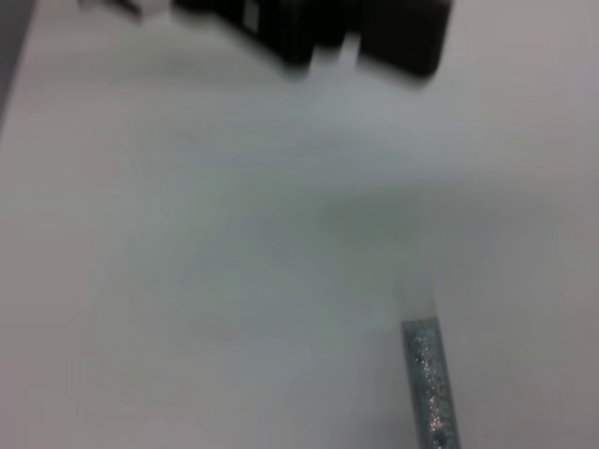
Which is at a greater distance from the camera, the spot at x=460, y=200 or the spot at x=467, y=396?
Farther: the spot at x=460, y=200
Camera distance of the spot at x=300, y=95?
Close to 37 cm.
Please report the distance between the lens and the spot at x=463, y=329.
Looks like 26 cm.
